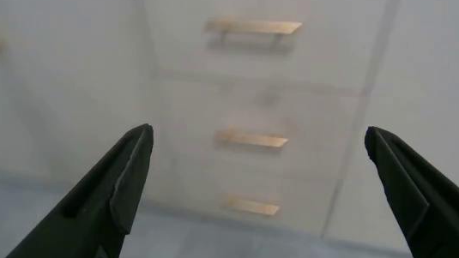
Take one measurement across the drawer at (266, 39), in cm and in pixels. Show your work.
Physical span ≈ 37.6 cm
Edges: (153, 39), (373, 39)
Span in the image = 373 - 153 = 220 px
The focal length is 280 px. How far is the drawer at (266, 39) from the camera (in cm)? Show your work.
Depth = focal length * physical span / span in the image = 280 * 37.6 / 220 = 47.9 cm
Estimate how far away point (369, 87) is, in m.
0.484
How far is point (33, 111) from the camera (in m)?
0.722
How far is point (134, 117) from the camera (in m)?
0.659
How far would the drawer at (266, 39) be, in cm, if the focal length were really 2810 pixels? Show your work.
Depth = focal length * physical span / span in the image = 2810 * 37.6 / 220 = 480.3 cm
